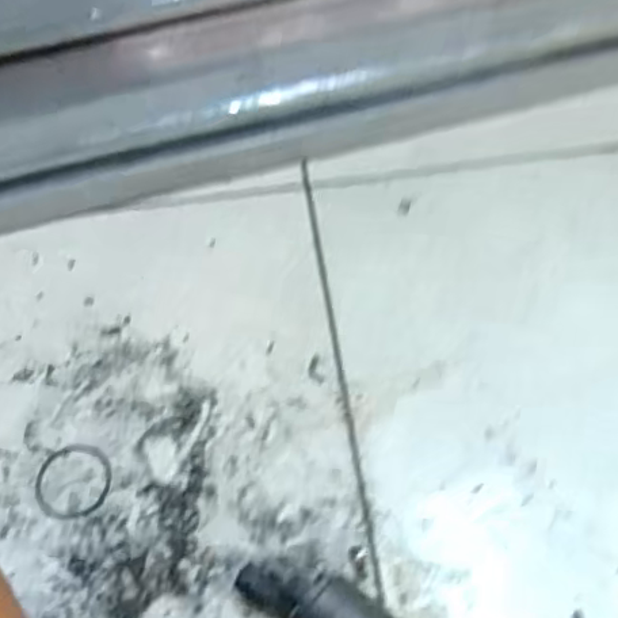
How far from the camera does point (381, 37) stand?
675 mm

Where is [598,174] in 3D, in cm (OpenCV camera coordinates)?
(26.2, -12.0, 71.8)

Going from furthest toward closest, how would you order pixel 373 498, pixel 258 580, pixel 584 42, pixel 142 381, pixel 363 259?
1. pixel 584 42
2. pixel 363 259
3. pixel 142 381
4. pixel 373 498
5. pixel 258 580

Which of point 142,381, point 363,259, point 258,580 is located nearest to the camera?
point 258,580

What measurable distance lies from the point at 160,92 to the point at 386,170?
0.215 metres

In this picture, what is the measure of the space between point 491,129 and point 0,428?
0.521 m

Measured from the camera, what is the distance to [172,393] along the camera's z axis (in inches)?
23.81

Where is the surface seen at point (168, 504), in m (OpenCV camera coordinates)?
(-0.104, 0.145, 0.549)

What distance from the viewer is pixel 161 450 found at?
57.9 centimetres

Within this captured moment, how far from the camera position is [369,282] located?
667 millimetres

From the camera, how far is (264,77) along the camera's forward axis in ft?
2.202

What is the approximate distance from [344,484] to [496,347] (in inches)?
6.70

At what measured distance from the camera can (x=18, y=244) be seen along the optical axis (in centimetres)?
69.3

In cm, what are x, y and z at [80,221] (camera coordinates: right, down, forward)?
(-21.0, -7.9, 70.6)

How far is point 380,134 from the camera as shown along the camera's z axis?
0.753 meters

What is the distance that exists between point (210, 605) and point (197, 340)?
0.218 metres

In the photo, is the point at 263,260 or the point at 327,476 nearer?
the point at 327,476

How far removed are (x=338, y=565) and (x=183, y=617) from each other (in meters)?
0.113

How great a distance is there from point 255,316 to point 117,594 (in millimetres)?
250

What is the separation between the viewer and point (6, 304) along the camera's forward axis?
0.661 metres

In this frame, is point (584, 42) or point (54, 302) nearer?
point (54, 302)

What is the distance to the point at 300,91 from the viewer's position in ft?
2.271

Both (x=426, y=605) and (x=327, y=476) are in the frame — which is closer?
(x=426, y=605)
